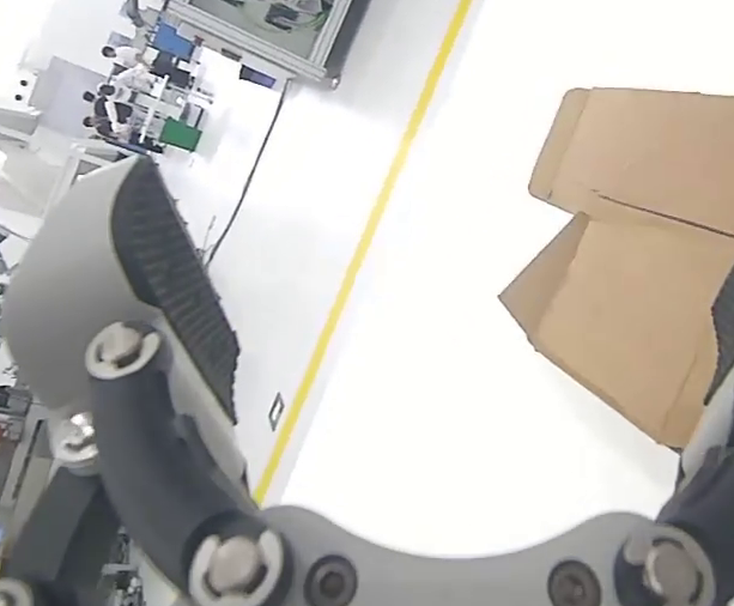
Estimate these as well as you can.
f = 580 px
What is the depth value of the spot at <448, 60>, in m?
1.867

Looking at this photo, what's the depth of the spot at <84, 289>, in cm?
9.3

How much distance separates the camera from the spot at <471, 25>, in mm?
1787

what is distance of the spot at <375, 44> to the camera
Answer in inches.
99.2

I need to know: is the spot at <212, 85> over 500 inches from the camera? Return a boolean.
false

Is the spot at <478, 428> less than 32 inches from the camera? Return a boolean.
true

